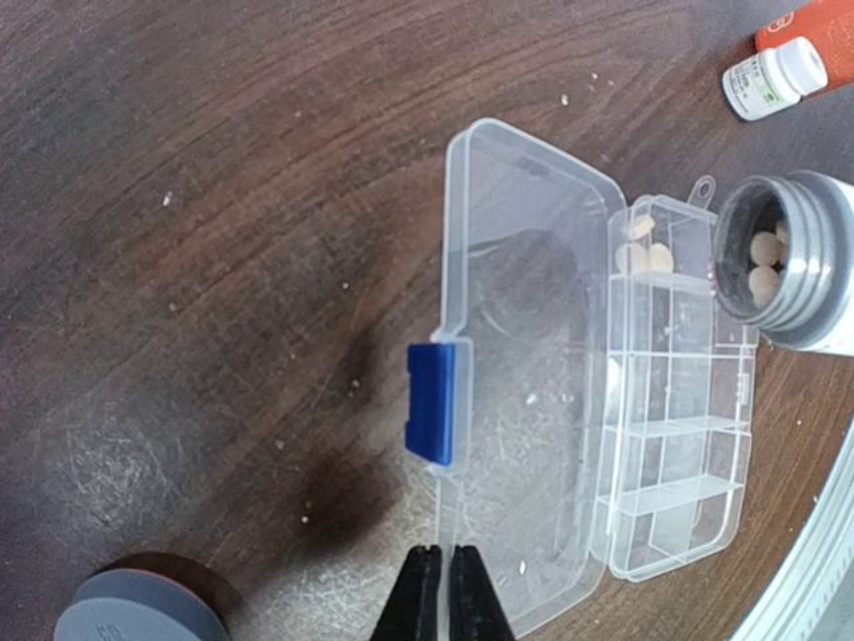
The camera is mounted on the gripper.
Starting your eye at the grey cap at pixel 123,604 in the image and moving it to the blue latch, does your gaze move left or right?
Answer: Right.
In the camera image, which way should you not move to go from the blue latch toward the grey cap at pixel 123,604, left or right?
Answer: Right.
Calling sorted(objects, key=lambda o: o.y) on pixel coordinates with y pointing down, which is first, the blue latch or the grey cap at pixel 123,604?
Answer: The blue latch.
